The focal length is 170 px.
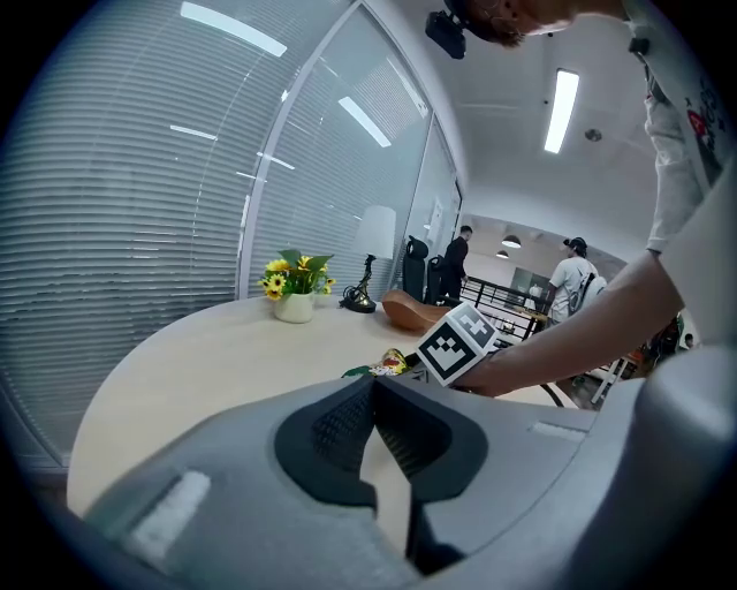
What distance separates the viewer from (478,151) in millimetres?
2440

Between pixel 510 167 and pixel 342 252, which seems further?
pixel 510 167

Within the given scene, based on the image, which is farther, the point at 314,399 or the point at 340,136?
the point at 340,136

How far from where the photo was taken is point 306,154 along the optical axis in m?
0.551

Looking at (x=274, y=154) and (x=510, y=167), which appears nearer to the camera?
(x=274, y=154)

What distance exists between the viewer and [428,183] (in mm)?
1443

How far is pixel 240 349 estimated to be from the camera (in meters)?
0.272

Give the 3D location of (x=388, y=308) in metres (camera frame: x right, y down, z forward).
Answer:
(0.057, 0.051, 0.530)

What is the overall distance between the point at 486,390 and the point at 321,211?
31.29 inches

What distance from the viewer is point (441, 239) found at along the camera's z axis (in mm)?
2268

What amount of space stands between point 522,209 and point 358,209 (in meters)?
3.151

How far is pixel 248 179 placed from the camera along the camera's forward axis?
1.442 feet

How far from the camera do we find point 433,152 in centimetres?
134.4

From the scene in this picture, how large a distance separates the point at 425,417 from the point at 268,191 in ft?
2.306

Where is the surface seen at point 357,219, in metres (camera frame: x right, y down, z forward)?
(-0.068, -0.391, 0.897)

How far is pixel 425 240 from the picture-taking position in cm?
176.3

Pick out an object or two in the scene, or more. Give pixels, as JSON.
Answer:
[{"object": "wooden bowl", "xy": [413, 308]}]

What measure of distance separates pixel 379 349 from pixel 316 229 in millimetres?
575
